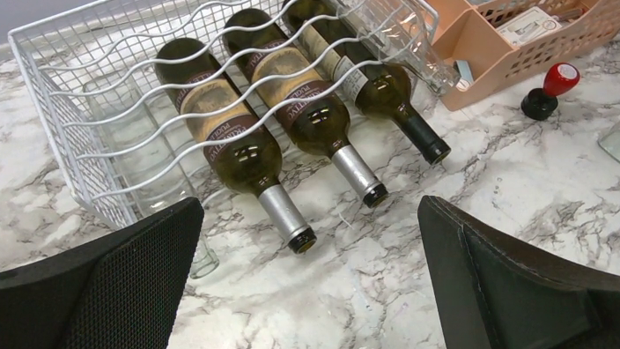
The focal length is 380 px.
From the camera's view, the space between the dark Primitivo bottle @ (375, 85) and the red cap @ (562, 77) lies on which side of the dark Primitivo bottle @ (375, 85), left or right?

right

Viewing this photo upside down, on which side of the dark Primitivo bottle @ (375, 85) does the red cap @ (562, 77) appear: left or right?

left

